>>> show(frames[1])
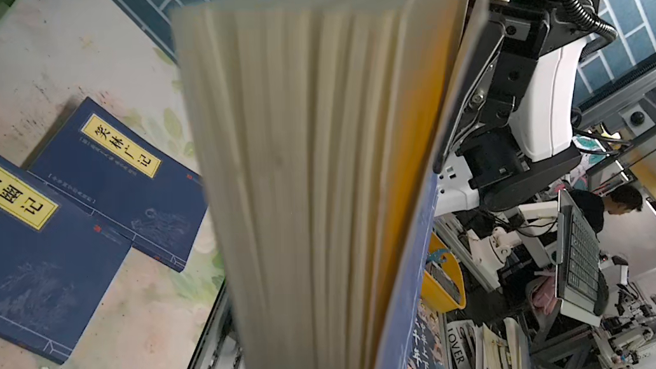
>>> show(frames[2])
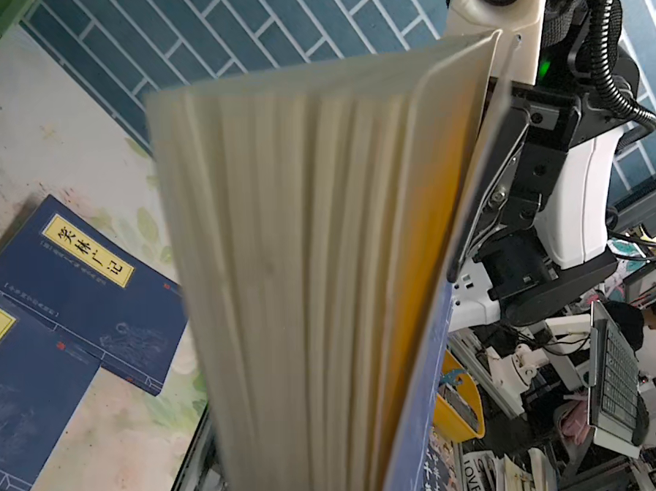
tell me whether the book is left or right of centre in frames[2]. Left.
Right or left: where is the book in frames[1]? Left.
